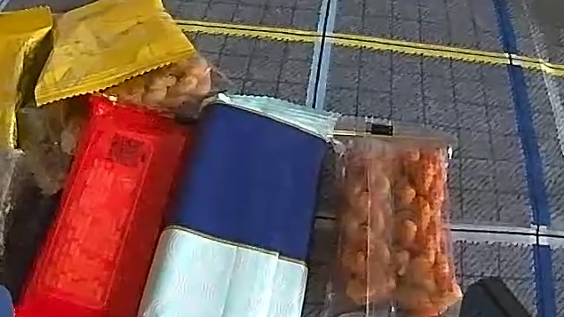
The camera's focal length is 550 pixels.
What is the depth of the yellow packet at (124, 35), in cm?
25.9
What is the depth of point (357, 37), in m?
0.285
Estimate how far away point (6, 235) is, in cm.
19.6
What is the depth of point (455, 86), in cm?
25.8
